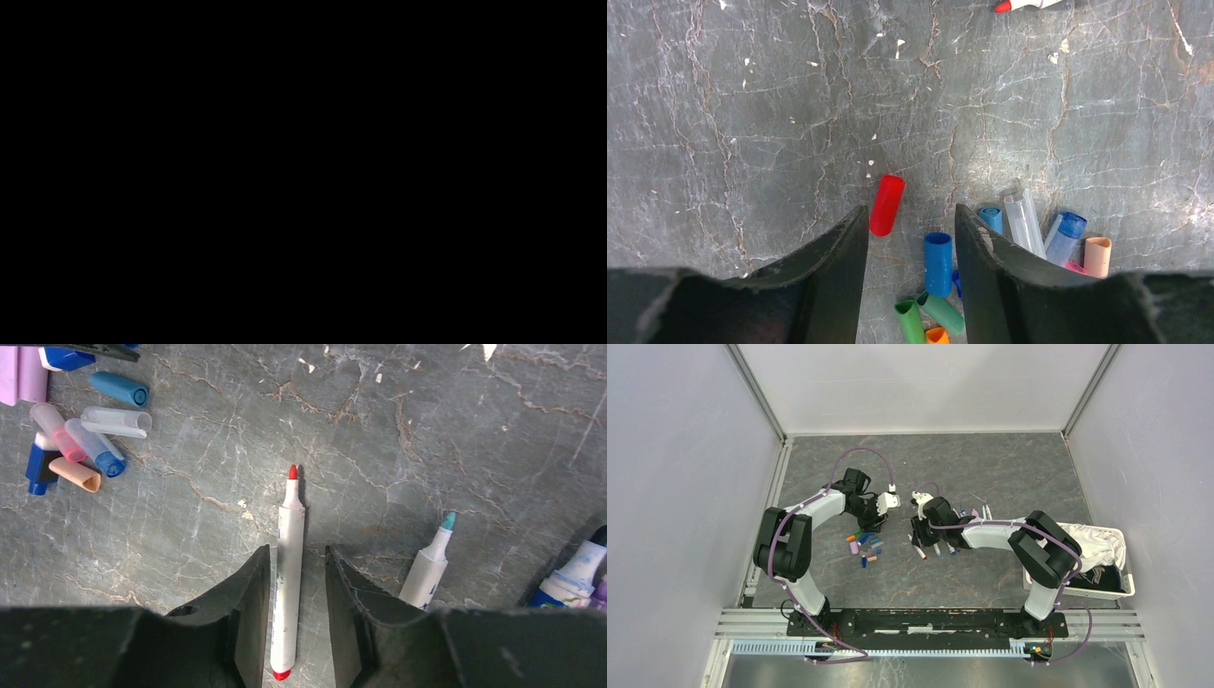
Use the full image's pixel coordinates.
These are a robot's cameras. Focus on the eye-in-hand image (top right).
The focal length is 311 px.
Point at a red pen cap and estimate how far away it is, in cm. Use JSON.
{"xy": [886, 205], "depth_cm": 15.9}
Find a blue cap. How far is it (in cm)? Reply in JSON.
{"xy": [937, 262], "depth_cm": 16.2}
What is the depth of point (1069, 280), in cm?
6.2
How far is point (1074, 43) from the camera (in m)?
0.147
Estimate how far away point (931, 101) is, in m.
0.154
